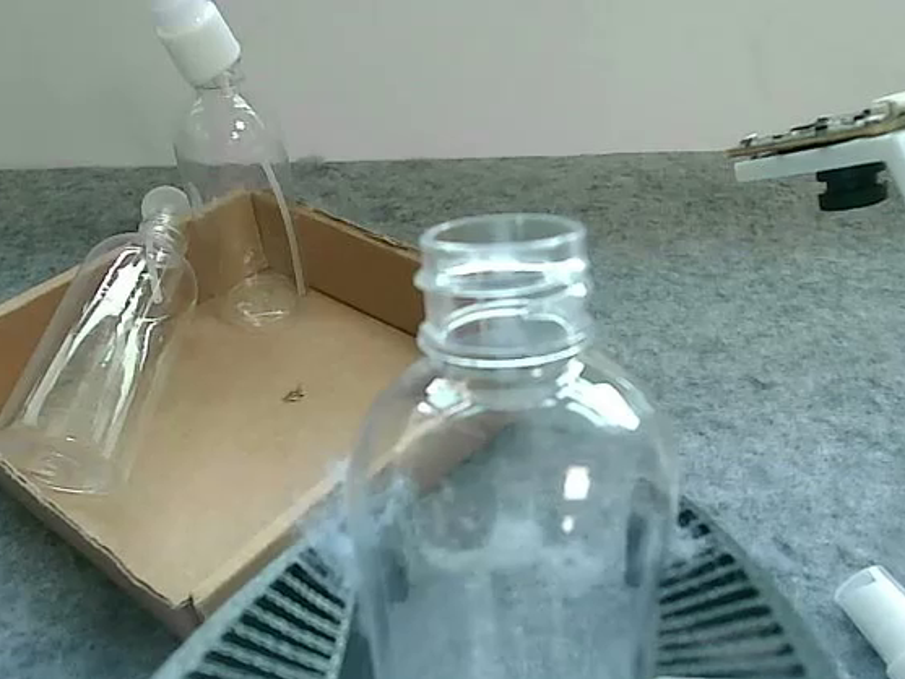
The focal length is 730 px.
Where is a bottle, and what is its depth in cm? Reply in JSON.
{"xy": [229, 153], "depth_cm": 25.6}
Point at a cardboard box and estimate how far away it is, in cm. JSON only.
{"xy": [238, 458], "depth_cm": 26.3}
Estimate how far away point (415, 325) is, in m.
0.30
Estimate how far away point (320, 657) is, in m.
0.09
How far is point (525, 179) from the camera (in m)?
0.42
